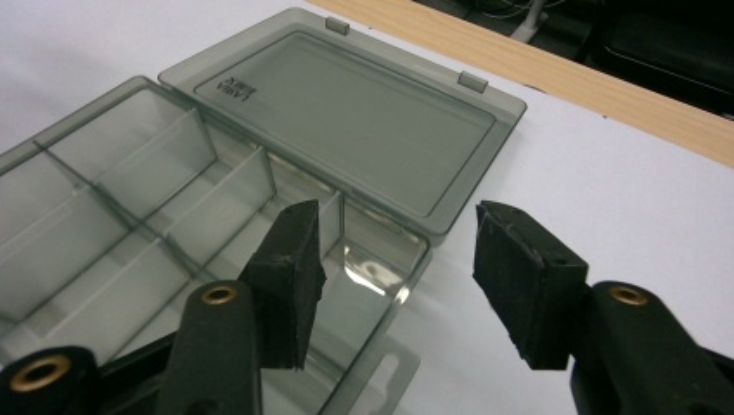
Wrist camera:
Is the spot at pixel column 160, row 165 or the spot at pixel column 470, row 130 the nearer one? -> the spot at pixel column 160, row 165
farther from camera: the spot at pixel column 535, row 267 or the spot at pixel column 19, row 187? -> the spot at pixel column 19, row 187
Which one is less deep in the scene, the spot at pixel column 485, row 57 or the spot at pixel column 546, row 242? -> the spot at pixel column 546, row 242
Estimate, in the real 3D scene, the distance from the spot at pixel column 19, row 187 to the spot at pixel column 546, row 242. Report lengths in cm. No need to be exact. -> 24 cm
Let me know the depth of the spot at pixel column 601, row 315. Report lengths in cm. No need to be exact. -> 6 cm
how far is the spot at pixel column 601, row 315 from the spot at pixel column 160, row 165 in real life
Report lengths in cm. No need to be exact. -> 21 cm
